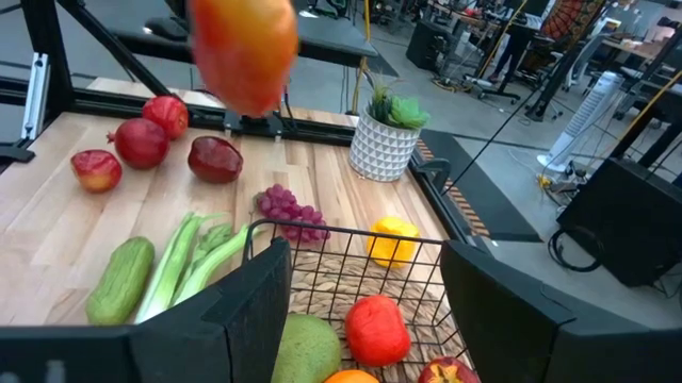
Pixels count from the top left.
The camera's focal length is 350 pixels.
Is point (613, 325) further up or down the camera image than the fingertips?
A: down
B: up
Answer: A
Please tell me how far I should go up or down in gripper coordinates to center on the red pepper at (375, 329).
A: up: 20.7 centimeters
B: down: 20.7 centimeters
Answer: B
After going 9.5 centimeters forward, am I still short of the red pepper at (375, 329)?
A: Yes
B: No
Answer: A
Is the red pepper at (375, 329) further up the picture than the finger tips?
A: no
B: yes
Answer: A
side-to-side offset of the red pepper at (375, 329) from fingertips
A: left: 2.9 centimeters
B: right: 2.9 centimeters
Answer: B
